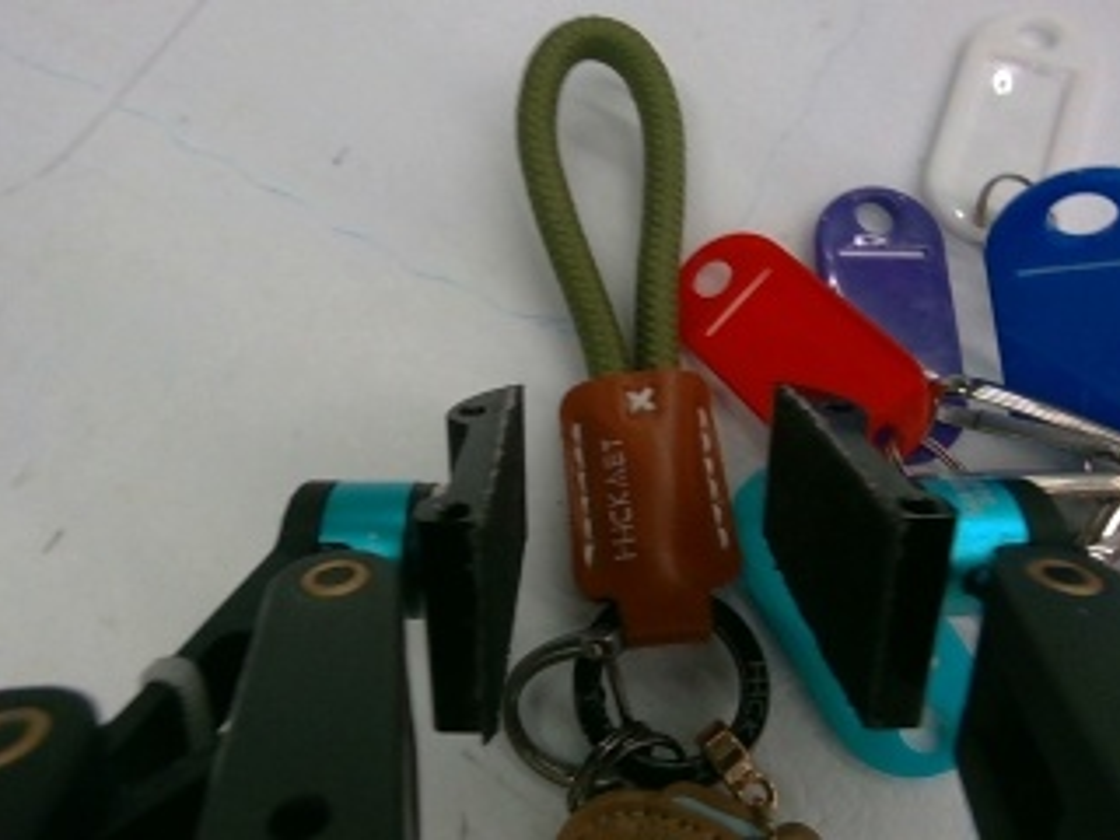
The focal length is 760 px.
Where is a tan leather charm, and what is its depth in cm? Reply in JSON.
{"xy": [656, 551], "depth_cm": 10.8}
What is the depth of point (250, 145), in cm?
15.3
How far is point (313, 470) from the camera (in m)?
0.130
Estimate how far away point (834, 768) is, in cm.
10.7
